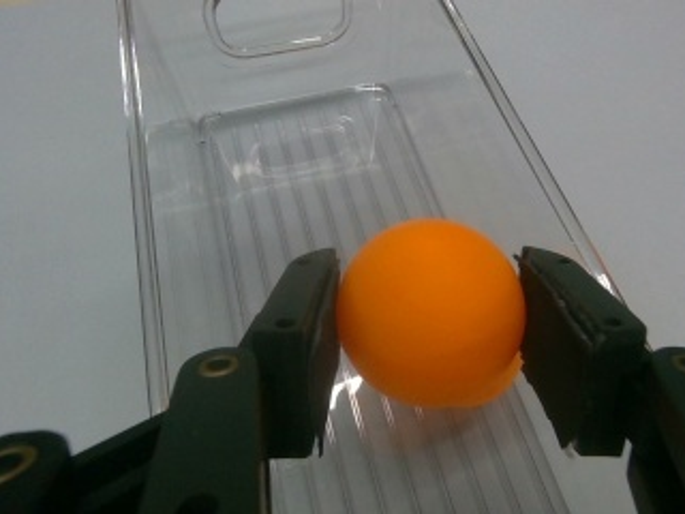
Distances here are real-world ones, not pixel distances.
1. The spot at pixel x=108, y=352 from the spot at pixel x=110, y=159, distance? Tell me briefly.
Best guess: 0.089 metres.
2. The spot at pixel x=626, y=352 from the spot at pixel x=292, y=80, distance? Tell me briefly.
Best guess: 0.203 metres.
3. The spot at pixel x=56, y=144 from the spot at pixel x=97, y=215, distance? Tell me briefly.
Best guess: 0.046 metres.
4. Is the spot at pixel x=626, y=352 nearer than 0.1 metres to the camera or not? Yes or no?
Yes
5. Does the spot at pixel x=108, y=352 fall at a range of less than 0.07 metres from the camera? Yes or no?
No
6. From where this photo was taken, how far away is the spot at pixel x=446, y=178? Tell me briefly.
Roughly 0.203 metres.
7. Tell me the distance from the viewpoint to the spot at pixel x=292, y=80. Tell me briefly.
It's roughly 0.230 metres from the lens.
